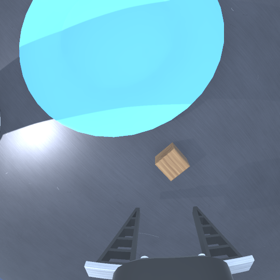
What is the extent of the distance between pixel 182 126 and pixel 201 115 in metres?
0.022

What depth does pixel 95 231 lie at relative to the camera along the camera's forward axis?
0.218 metres

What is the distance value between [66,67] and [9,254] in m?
0.371

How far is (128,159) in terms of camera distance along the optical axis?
18.9 centimetres

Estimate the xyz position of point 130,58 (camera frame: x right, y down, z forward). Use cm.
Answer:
(-1.0, -7.5, 16.1)

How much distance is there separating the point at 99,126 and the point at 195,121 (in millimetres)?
90

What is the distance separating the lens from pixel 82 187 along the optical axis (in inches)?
7.98

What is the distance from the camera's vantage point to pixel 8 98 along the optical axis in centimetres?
18.5

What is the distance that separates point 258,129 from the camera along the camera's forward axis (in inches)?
6.67

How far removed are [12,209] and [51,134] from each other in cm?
15.3

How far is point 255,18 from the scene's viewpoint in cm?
14.1

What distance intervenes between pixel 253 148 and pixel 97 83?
6.85 inches

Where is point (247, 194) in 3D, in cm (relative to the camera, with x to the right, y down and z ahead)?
(12.6, 6.4, 18.8)

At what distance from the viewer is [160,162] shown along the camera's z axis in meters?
0.163

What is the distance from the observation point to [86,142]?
7.45 inches

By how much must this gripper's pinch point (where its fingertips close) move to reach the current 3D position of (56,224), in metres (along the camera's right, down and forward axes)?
(-0.142, 0.045, 0.051)

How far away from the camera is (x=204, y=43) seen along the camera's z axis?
0.142 metres

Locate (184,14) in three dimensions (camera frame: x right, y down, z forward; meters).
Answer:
(0.039, -0.116, 0.142)

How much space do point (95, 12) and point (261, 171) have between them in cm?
24.8
